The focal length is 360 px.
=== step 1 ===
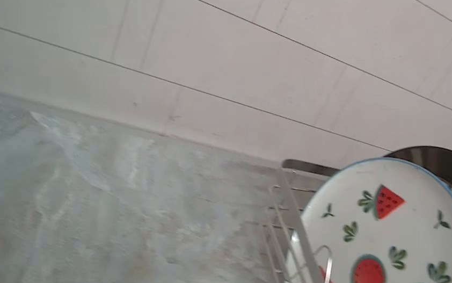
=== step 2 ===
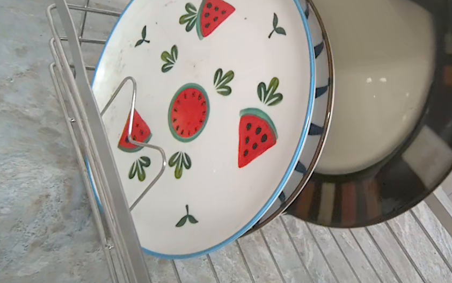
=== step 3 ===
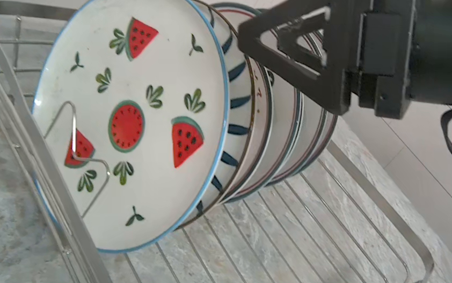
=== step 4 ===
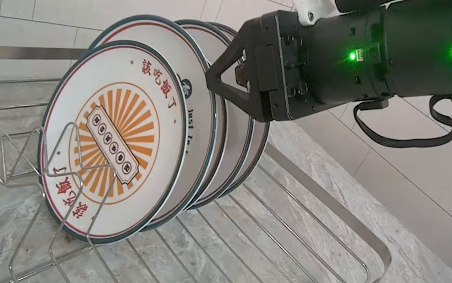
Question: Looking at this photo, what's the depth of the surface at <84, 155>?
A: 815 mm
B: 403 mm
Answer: B

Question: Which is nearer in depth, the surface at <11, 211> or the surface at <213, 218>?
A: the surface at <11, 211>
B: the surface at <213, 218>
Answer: A

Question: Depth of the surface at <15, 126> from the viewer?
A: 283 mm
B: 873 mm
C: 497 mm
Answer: C

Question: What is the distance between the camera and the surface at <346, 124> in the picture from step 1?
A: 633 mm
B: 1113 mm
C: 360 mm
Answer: A

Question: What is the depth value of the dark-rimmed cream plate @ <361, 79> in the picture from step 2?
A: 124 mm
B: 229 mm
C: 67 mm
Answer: B

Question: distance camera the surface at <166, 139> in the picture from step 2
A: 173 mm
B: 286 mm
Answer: B

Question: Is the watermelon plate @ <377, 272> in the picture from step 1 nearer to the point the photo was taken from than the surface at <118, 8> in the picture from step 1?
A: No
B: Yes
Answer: B

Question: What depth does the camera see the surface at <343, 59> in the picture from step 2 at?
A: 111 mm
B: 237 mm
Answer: B

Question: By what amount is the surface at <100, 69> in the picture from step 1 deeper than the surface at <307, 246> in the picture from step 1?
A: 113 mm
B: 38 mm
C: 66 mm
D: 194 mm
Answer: D

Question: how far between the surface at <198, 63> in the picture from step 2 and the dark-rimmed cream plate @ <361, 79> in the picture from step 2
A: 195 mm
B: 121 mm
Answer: B

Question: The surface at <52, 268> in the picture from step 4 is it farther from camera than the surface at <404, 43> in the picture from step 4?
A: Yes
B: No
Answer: A

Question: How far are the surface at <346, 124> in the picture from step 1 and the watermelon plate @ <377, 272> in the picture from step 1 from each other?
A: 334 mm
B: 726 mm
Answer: A

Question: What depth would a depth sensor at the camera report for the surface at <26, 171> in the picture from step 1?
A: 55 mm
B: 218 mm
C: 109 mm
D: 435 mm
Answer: D

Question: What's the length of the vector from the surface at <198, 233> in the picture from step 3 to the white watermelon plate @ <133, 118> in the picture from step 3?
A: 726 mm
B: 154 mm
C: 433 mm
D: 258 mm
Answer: B

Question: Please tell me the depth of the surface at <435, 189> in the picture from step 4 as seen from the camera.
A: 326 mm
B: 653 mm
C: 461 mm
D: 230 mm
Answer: B

